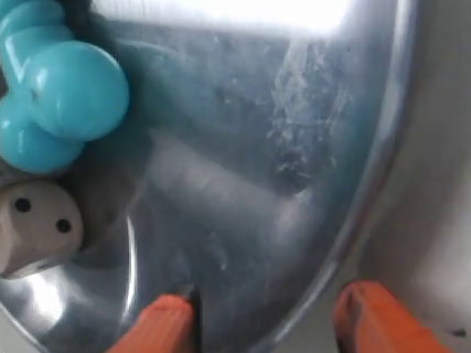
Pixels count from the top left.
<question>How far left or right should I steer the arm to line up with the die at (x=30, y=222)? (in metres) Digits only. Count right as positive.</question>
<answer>-0.086</answer>
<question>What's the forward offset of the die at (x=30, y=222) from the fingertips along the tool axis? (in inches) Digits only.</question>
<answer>2.9</answer>
